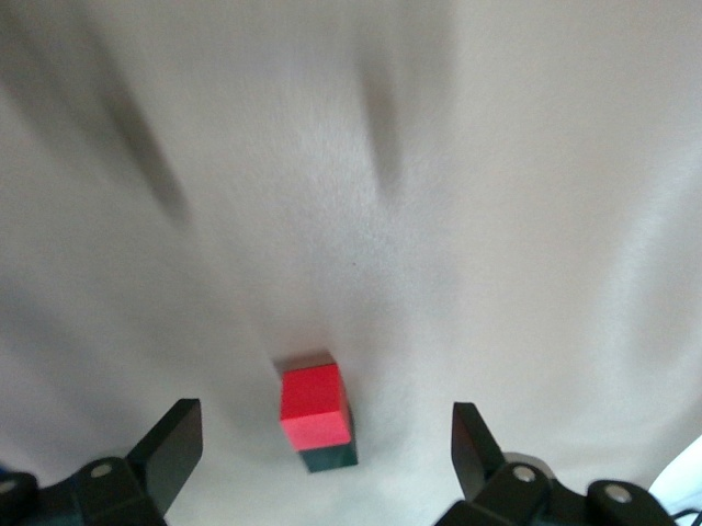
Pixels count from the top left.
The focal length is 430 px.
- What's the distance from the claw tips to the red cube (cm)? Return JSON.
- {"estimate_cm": 8.0}
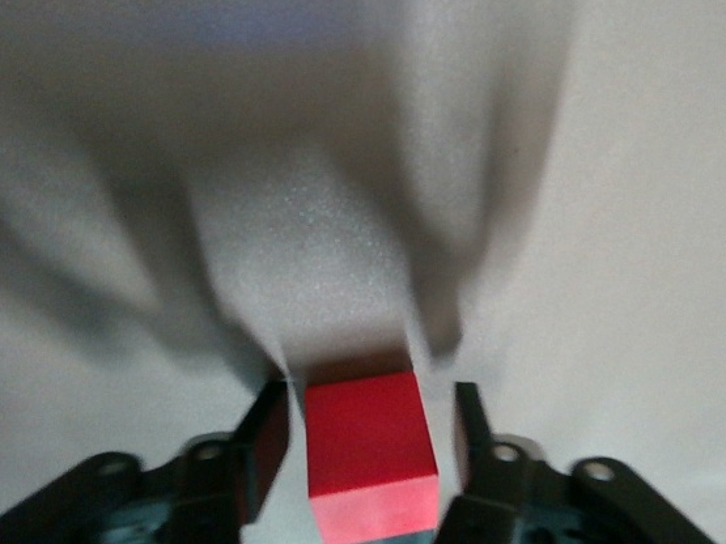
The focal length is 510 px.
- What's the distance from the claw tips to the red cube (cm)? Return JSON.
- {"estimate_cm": 3.7}
